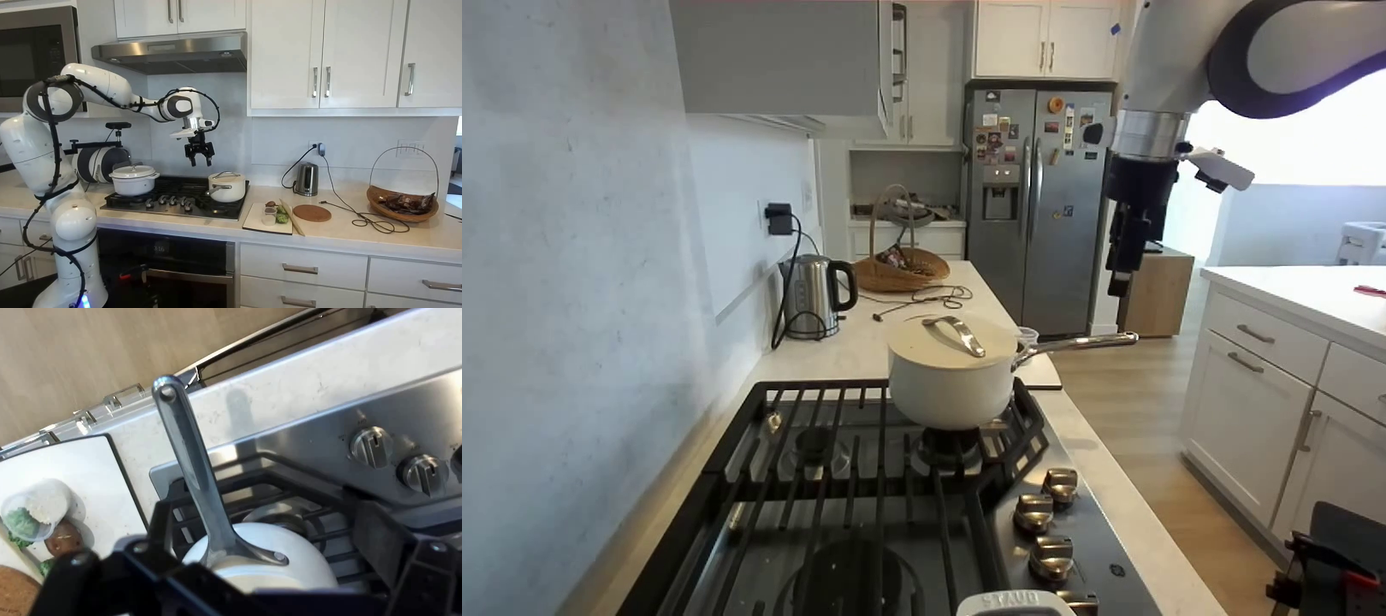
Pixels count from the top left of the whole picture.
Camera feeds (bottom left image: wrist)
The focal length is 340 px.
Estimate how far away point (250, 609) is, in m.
0.08
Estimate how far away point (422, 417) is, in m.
0.38
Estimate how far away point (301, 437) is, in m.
0.40
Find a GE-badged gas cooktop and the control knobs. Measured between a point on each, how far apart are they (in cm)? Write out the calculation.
GE-badged gas cooktop: at (310, 439), depth ≈ 40.4 cm
Control knobs: at (371, 446), depth ≈ 38.1 cm
Offset across the image ≈ 6.2 cm
Depth offset = 40.4 − 38.1 = 2.3 cm
Distance = √(offset across the image² + depth offset²) = √(6.2² + 2.3²) = 6.6 cm
